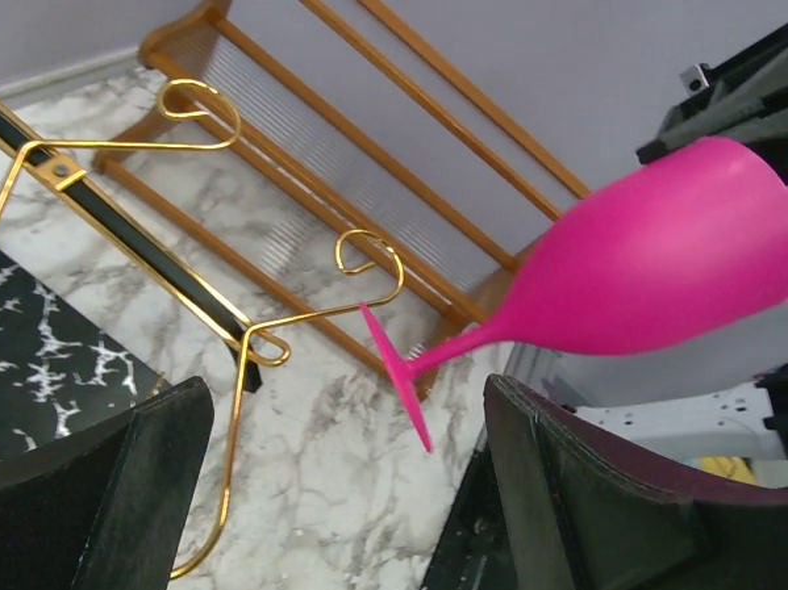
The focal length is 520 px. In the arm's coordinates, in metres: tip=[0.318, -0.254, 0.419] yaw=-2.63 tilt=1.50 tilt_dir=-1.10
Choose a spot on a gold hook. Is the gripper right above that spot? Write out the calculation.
Gold hook: pixel (237, 397)
Spot straight below the gripper: (115, 582)
Offset right in the image ≈ 0.002 m
Offset up in the image ≈ 0.050 m
Image right, in the arm's axes = (cos(yaw), sin(yaw)) = (cos(-2.63), sin(-2.63)) = (-0.872, -0.490)
Image up, in the arm's axes = (-sin(yaw), cos(yaw)) = (0.490, -0.872)
Move = offset right · image right + offset up · image up = 0.002 · (-0.872, -0.490) + 0.050 · (0.490, -0.872) = (0.023, -0.045) m
Target = tip + move = (0.318, -0.254) + (0.023, -0.045) = (0.341, -0.299) m
Distance to move = √(0.023² + (-0.045)²) = 0.051 m
Lined up (within 0.02 m)? 0.051 ≥ 0.02, so no
